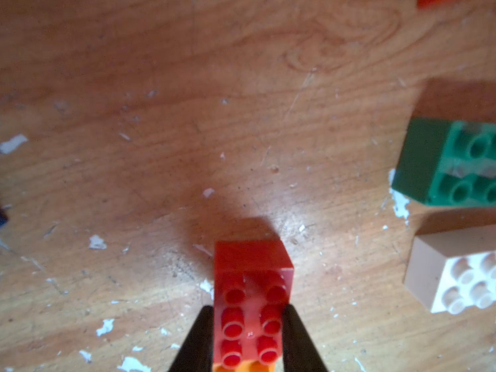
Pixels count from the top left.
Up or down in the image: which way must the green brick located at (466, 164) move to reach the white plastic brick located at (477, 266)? down
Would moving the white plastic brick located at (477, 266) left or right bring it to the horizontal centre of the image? left
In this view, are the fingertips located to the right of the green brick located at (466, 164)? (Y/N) N
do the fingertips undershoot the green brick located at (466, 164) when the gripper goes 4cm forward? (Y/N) N
